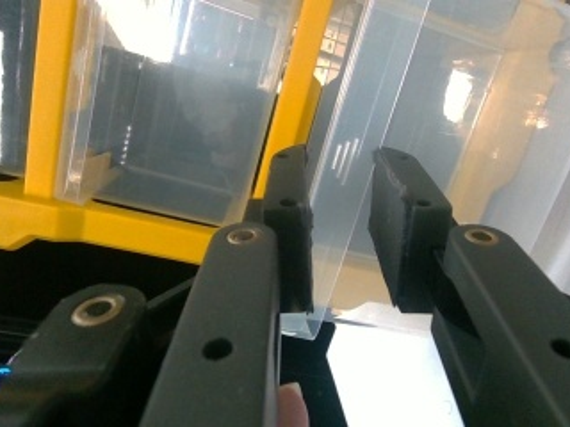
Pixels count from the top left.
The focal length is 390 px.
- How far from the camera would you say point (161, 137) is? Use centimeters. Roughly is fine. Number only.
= 18
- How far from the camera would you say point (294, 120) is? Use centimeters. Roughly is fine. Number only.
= 17
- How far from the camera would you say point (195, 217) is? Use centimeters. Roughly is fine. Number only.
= 19
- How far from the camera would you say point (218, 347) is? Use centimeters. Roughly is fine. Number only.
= 6
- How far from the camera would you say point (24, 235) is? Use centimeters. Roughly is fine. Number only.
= 17
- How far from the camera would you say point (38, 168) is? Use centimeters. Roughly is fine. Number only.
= 17
